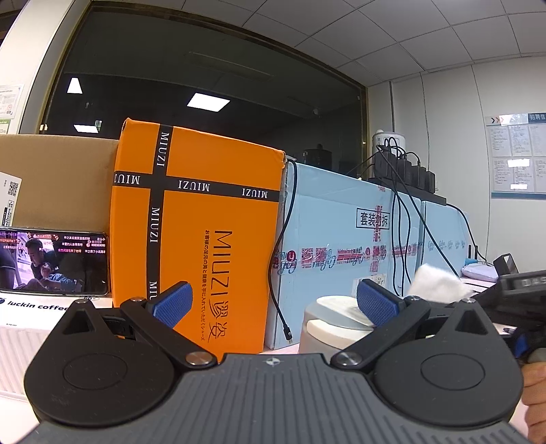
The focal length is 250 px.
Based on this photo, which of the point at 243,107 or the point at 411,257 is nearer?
the point at 411,257

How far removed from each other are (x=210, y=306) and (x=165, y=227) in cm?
11.3

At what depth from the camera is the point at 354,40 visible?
2005 millimetres

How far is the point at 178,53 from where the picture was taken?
2273 mm

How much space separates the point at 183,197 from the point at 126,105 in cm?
369.9

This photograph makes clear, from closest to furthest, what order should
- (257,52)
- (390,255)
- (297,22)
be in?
(390,255), (297,22), (257,52)

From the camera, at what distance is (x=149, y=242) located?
0.817 feet

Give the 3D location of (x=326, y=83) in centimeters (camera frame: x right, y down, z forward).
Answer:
(67.3, -179.2, 289.9)

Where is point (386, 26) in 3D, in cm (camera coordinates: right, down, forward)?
(103.8, -181.2, 166.8)

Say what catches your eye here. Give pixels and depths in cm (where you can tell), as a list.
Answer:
- white lid [324,314]: 14.0 cm
- phone [55,263]
- orange MIUZI box [198,239]: 28.3 cm
- light blue carton [341,239]: 44.4 cm

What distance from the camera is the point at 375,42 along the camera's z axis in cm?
194.8

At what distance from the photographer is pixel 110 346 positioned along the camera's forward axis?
0.186 feet

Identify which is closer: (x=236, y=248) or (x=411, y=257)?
(x=236, y=248)

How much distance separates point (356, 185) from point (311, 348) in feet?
1.27

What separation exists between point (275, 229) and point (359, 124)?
3202 millimetres

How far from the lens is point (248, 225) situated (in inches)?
12.68

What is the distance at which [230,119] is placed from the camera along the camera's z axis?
3.81m

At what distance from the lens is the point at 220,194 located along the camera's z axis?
0.29 metres
